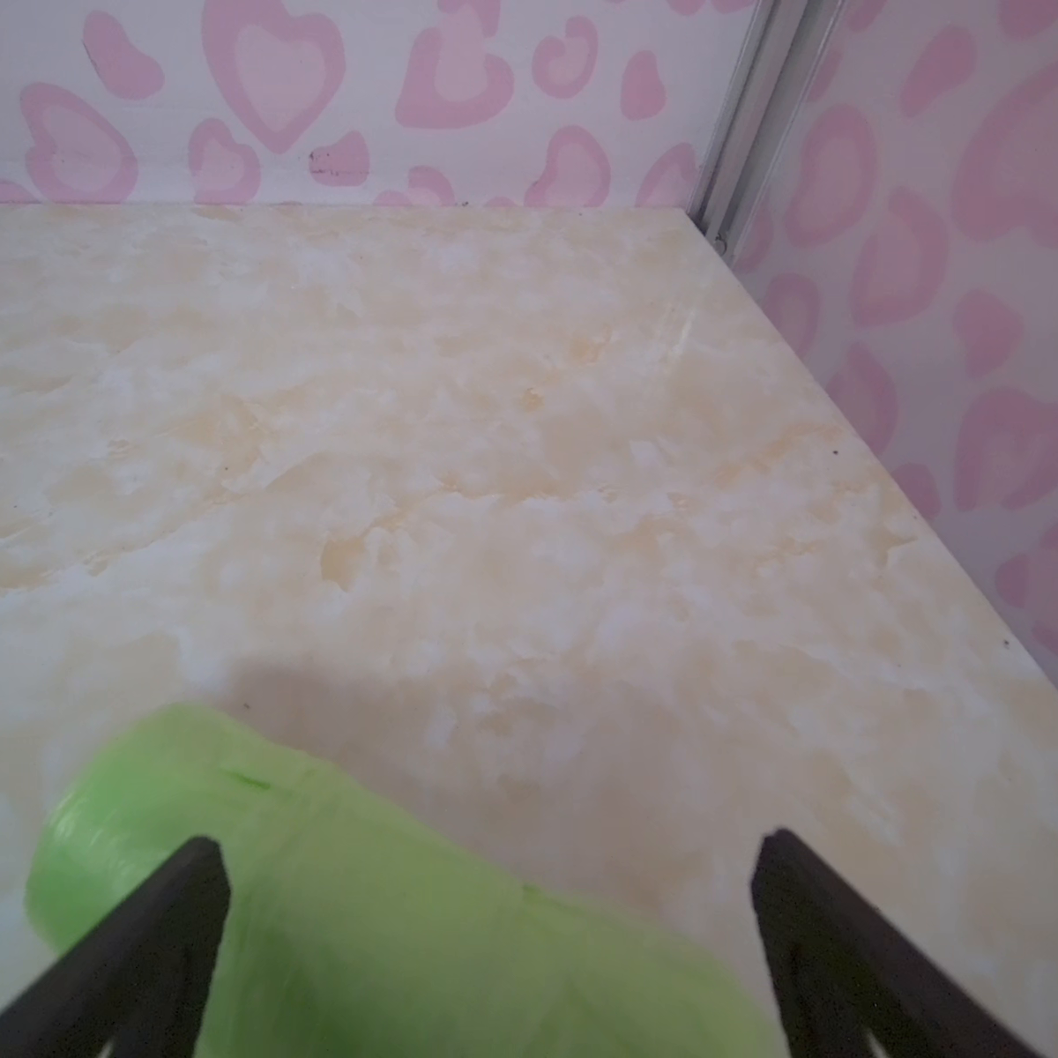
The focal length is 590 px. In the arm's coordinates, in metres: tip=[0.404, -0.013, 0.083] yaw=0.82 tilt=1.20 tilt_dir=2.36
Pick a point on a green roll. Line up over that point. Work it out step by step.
Green roll: pixel (391, 949)
Spot straight below the gripper: (470, 907)
Offset right in the picture ≈ -0.014 m
Offset up in the picture ≈ -0.007 m
Picture right, in the arm's axes = (cos(yaw), sin(yaw)) = (cos(0.82), sin(0.82)) = (0.682, 0.731)
Picture up, in the arm's axes = (-sin(yaw), cos(yaw)) = (-0.731, 0.682)
Move = offset right · picture right + offset up · picture up = -0.014 · (0.682, 0.731) + (-0.007) · (-0.731, 0.682) = (-0.004, -0.015) m
New position = tip + move = (0.404, -0.013) + (-0.004, -0.015) = (0.400, -0.028) m
Length of the move = √((-0.004)² + (-0.015)²) = 0.016 m
Lined up before the move (within 0.02 m)? 0.016 < 0.02, so yes
